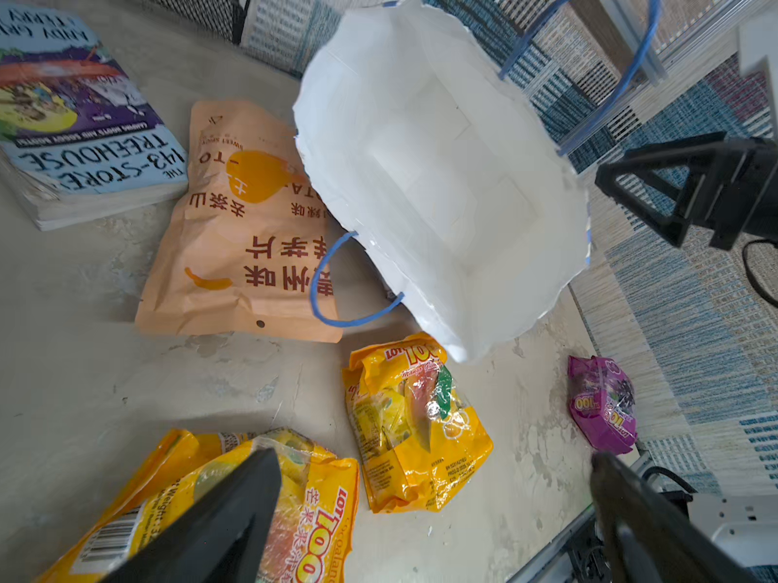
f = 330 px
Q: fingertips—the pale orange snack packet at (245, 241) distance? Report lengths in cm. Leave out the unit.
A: 31.5
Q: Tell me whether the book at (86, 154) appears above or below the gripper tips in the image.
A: above
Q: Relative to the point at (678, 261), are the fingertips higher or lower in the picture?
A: lower
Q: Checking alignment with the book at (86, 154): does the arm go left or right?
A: left
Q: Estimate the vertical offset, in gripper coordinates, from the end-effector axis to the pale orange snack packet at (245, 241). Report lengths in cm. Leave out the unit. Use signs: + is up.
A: -2.6
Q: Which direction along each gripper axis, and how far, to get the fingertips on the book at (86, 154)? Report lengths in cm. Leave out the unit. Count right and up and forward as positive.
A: [-29.2, 5.4, 23.7]
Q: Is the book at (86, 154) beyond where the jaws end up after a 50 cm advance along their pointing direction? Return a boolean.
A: false
